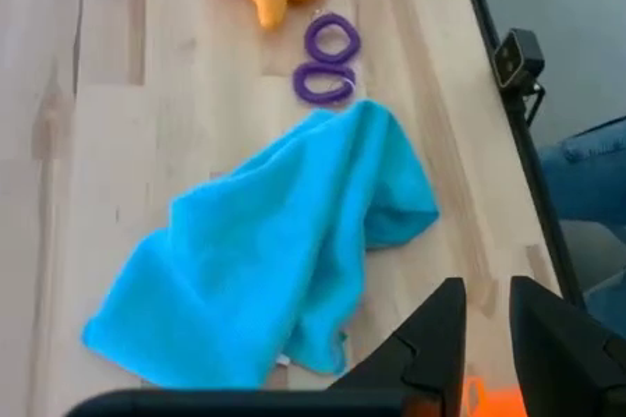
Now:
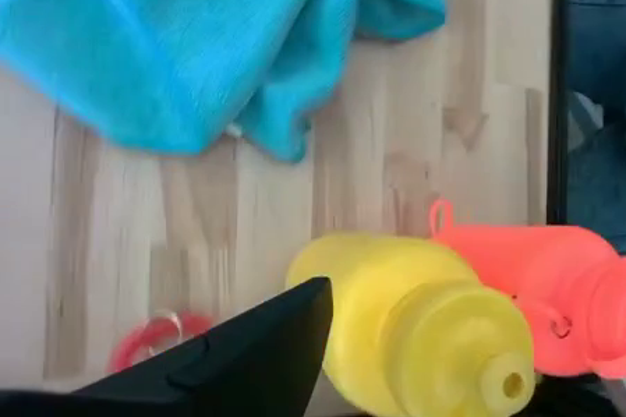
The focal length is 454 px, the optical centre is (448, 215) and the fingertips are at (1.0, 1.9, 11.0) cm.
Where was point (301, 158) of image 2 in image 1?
[343, 366]
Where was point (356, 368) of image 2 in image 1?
out of view
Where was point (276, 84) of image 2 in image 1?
[311, 313]
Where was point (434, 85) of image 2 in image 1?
[443, 268]
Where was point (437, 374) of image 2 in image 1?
out of view
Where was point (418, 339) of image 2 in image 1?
out of view
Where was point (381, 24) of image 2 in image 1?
[387, 234]
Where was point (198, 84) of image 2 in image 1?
[251, 336]
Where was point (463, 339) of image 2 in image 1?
out of view
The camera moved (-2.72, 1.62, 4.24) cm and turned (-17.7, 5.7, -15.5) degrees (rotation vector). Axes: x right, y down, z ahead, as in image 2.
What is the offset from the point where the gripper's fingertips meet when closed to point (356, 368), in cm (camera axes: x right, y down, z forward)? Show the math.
Match in image 1: out of view, so can't triangulate
Depth by eye ≈ 16.0 cm
Right of the camera = (x - centre x) * depth / focal length = (356 - 448) * 16.0 / 454 = -3.2 cm
Down from the camera = (y - centre y) * depth / focal length = (368 - 215) * 16.0 / 454 = 5.4 cm
Offset = (right, down, depth) - fingertips = (-3.2, 5.4, 16.0) - (1.0, 1.9, 11.0) = (-4.2, 3.5, 5.0) cm
Would the fingertips close on that exact spot? no
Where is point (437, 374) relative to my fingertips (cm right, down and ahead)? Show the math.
Match in image 1: out of view, so can't triangulate
Depth by eye ≈ 12.5 cm
Right of the camera = (x - centre x) * depth / focal length = (437 - 448) * 12.5 / 454 = -0.3 cm
Down from the camera = (y - centre y) * depth / focal length = (374 - 215) * 12.5 / 454 = 4.4 cm
Offset = (right, down, depth) - fingertips = (-0.3, 4.4, 12.5) - (1.0, 1.9, 11.0) = (-1.3, 2.5, 1.5) cm
Would the fingertips close on that exact spot? no
